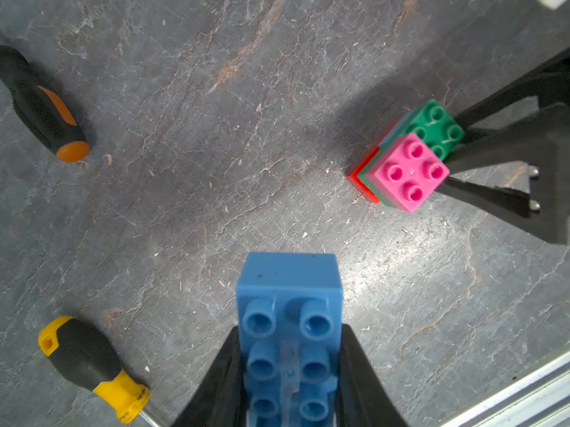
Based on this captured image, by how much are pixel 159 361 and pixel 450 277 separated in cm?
28.6

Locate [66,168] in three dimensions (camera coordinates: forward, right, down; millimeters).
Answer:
(216, -196, -38)

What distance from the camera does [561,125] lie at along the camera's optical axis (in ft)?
0.35

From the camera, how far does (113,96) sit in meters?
0.21

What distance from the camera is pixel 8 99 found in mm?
210

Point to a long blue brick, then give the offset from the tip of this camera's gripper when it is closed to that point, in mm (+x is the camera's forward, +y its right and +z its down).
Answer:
[288, 281], offset (-22, 0, -28)

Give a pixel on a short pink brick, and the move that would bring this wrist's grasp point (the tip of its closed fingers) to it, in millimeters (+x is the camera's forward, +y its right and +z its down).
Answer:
(409, 170), offset (48, 75, -73)

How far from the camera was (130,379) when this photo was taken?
0.741ft

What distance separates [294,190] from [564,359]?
299mm

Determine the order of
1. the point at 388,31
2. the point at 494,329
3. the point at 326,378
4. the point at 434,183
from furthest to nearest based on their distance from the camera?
the point at 494,329 > the point at 388,31 > the point at 434,183 > the point at 326,378

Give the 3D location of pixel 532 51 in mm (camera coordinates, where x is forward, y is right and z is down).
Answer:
(198, 212, -130)

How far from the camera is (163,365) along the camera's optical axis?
23.5cm

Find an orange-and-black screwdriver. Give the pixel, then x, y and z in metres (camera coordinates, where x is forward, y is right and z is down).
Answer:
(39, 107), at (0.183, -0.189, -0.077)

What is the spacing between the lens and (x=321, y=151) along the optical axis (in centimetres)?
21.0

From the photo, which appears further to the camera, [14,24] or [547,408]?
[547,408]

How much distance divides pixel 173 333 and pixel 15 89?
0.23 metres

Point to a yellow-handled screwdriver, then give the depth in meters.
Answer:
(90, 365), 0.206 meters

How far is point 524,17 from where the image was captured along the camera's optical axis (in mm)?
195

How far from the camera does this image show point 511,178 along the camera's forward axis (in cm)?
21.0

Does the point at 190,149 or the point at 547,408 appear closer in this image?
the point at 190,149

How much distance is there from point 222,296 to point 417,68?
10.14 inches
